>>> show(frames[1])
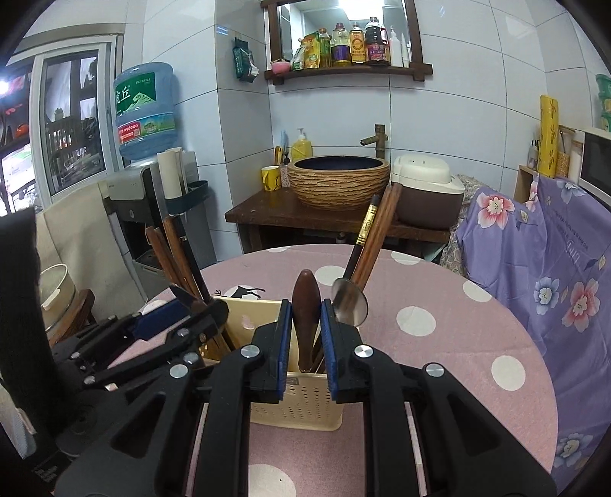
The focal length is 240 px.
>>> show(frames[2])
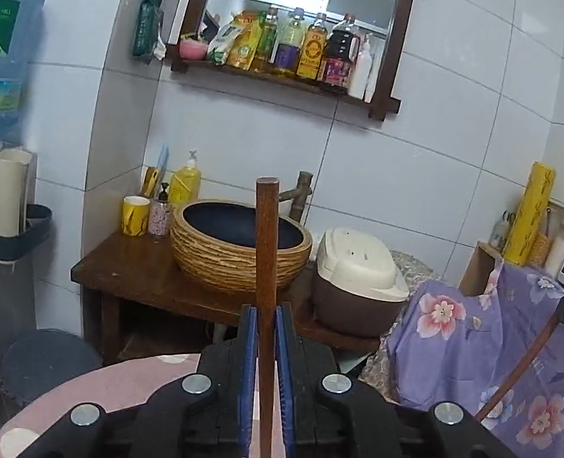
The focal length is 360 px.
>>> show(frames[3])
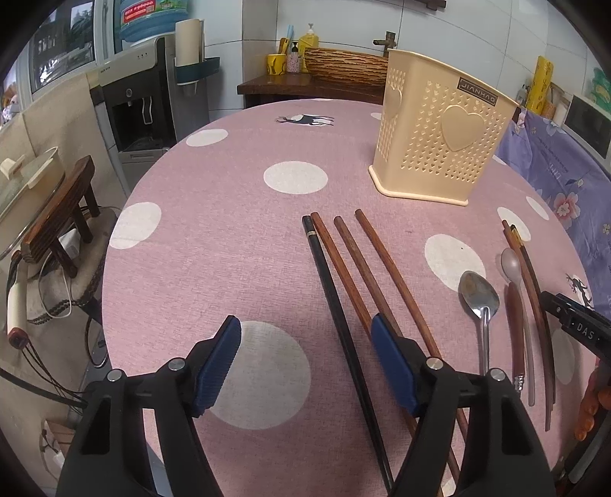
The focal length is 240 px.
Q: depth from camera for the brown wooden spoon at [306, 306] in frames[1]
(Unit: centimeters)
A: ~12.1 cm
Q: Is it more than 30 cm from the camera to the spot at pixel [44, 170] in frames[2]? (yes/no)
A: yes
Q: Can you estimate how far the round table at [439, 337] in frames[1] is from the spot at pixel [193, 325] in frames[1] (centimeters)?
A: ~35.5 cm
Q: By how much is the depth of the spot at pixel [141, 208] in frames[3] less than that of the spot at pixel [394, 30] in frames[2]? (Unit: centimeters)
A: 81.1 cm
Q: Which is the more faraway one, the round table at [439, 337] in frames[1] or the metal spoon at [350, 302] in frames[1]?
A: the round table
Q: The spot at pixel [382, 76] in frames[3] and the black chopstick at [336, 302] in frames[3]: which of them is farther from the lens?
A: the spot at pixel [382, 76] in frames[3]
